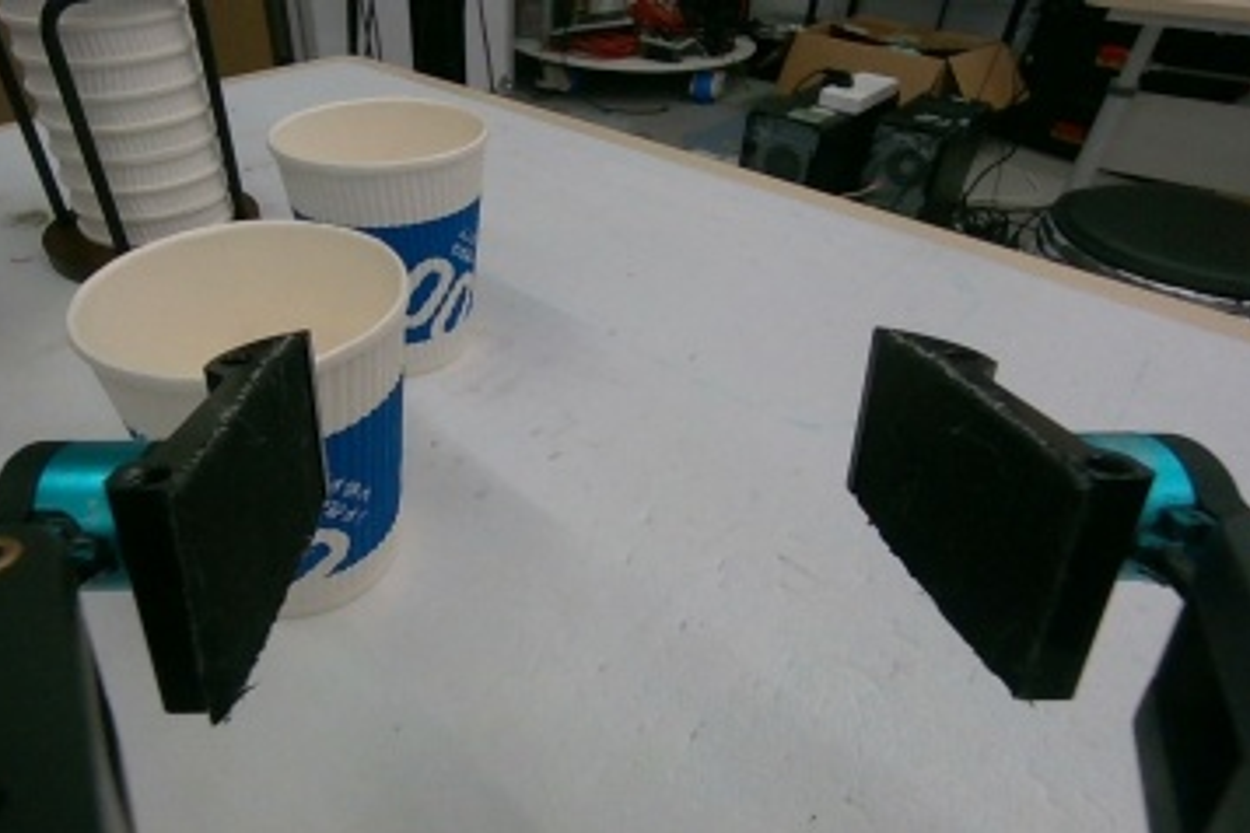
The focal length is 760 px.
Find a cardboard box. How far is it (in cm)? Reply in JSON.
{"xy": [940, 61], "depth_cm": 219.1}
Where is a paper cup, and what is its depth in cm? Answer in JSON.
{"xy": [246, 281], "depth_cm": 21.1}
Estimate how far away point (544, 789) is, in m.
0.180
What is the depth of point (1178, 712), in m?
0.062
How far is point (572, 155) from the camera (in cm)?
52.2
